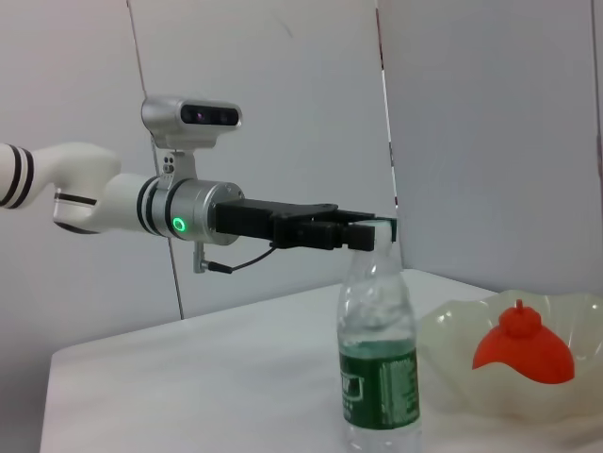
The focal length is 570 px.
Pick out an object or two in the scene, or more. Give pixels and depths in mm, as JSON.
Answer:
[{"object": "fruit plate", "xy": [451, 326], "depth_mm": 586}, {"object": "bottle", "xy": [379, 378], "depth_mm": 417}, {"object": "orange", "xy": [523, 350], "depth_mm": 482}]

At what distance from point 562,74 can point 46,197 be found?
2.258 ft

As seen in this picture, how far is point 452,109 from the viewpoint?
2.771 ft

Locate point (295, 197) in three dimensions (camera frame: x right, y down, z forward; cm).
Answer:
(-2.1, -5.0, 94.2)

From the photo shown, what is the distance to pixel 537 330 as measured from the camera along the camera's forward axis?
1.606ft

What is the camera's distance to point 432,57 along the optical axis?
0.859 m

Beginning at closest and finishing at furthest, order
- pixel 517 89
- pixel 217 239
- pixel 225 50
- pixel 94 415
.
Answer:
pixel 217 239 < pixel 94 415 < pixel 517 89 < pixel 225 50

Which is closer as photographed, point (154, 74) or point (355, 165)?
point (154, 74)

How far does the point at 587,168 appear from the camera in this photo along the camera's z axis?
0.664m

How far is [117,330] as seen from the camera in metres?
0.856

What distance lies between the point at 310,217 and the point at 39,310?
53.8 centimetres

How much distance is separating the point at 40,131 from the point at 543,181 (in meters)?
0.667

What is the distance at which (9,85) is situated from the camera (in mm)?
762

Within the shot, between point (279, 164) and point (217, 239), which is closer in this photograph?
point (217, 239)

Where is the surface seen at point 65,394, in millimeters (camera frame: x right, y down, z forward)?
(-275, 188, 653)

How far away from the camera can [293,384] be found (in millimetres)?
600

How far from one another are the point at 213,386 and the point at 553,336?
1.137 feet

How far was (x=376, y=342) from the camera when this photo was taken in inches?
16.48
